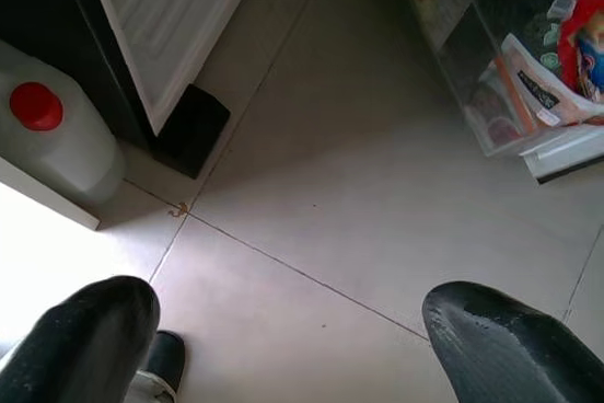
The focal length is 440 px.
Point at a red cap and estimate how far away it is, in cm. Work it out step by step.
Position in the image: (36, 105)
Edges: (10, 106), (62, 106)
Size in the image = 62 - 10 = 52 px
Real size ~ 4.5 cm
Depth = focal length * real size / size in the image = 440 * 4.5 / 52 = 38.1 cm
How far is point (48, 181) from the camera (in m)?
0.47
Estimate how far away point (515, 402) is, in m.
0.07
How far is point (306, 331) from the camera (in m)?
0.63
